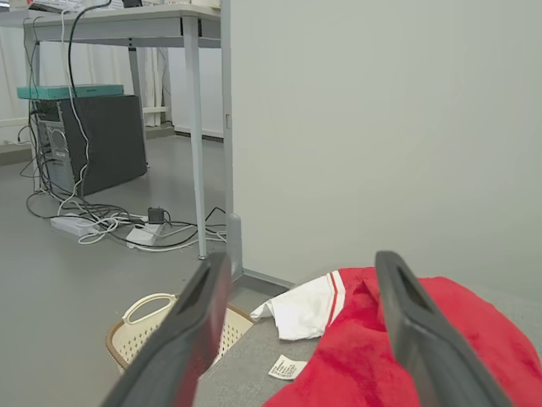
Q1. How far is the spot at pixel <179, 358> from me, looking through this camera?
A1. 70 millimetres

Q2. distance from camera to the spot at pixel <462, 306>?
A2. 286 millimetres

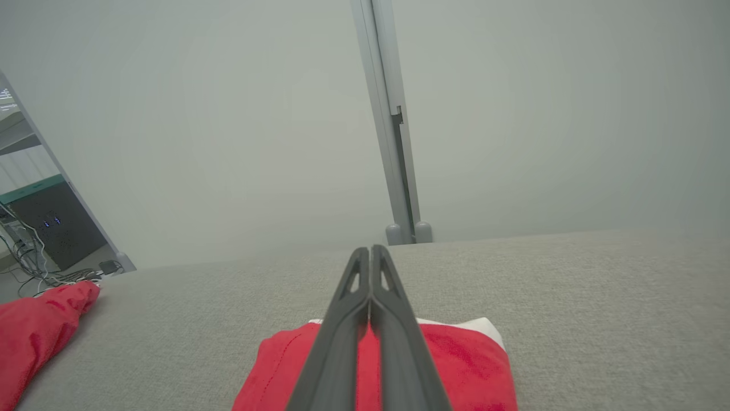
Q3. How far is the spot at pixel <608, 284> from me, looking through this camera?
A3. 228 millimetres

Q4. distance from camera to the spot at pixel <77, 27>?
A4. 593 millimetres

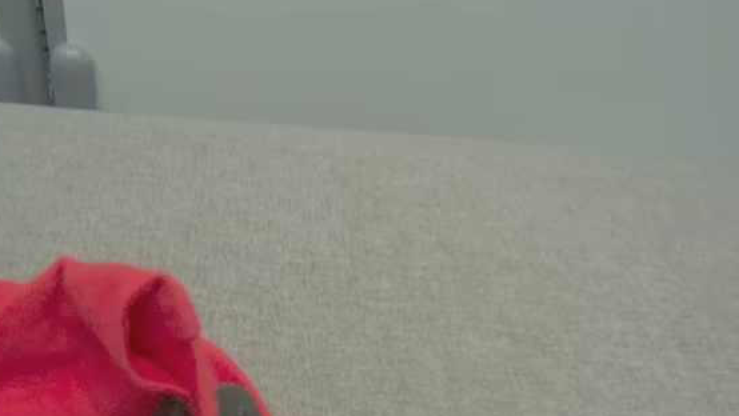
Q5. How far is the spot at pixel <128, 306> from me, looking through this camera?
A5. 111 millimetres

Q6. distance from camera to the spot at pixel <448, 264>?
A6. 259 millimetres

